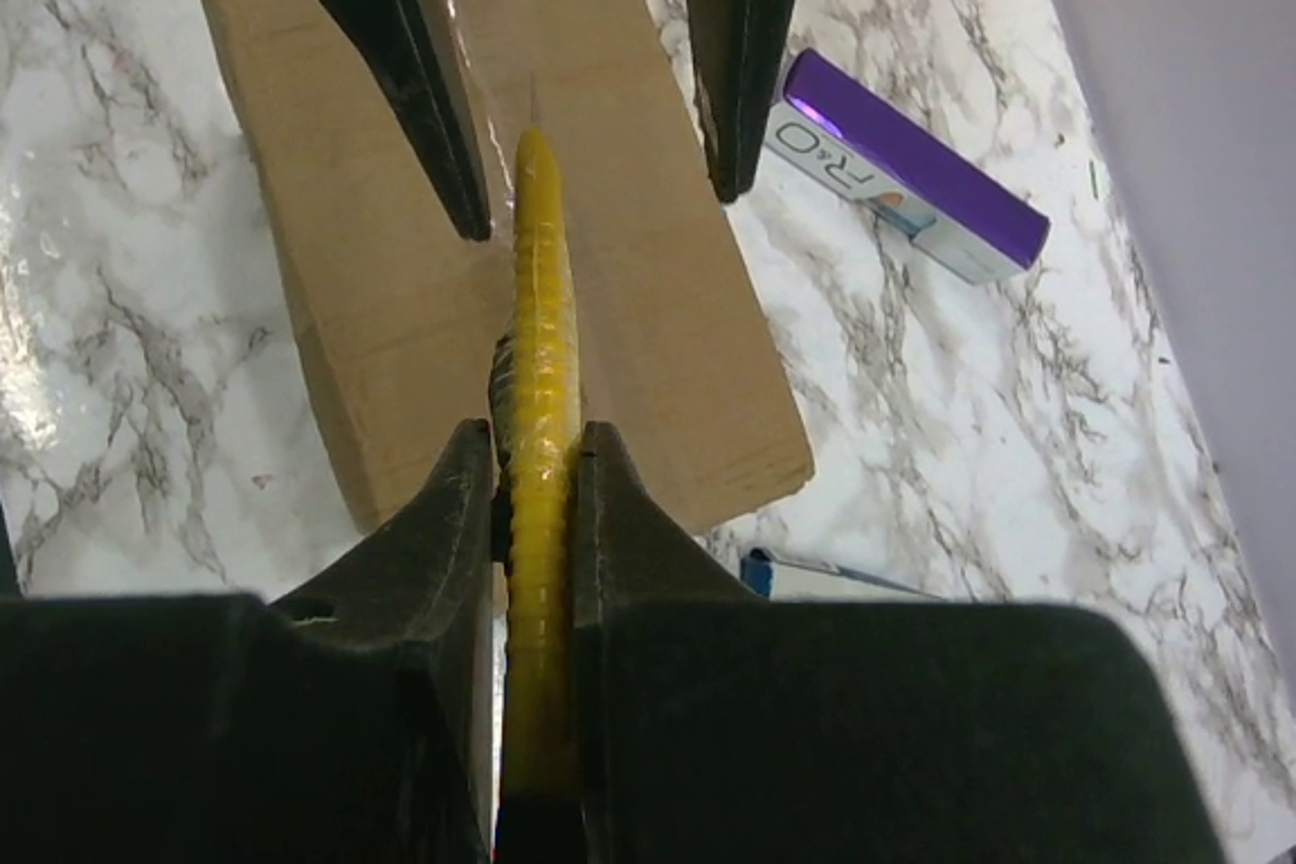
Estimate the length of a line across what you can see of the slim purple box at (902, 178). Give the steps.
Actual size ~ 5.7 cm
Edges: (876, 215), (934, 135)
Size in the image = sqrt((934 - 876)**2 + (215 - 135)**2) = 99 px
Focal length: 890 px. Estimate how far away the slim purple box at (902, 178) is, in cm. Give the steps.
Depth = focal length * actual size / size in the image = 890 * 5.7 / 99 = 51.2 cm
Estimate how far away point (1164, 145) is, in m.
0.591
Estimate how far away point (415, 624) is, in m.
0.073
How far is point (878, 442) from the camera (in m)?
0.529
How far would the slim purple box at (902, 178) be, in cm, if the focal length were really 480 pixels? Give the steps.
Depth = focal length * actual size / size in the image = 480 * 5.7 / 99 = 27.6 cm
